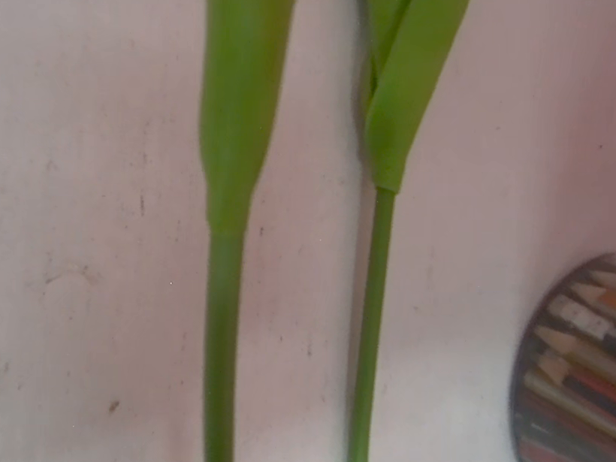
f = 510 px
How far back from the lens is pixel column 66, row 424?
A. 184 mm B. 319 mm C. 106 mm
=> C
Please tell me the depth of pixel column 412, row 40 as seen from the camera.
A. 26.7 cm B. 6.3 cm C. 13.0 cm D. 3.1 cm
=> C
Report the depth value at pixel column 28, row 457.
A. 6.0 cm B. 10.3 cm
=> B
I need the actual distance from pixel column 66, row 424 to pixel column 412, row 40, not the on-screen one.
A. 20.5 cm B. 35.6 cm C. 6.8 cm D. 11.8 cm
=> D
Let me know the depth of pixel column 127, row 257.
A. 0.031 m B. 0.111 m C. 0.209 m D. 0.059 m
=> B
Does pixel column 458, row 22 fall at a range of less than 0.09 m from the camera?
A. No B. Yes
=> A
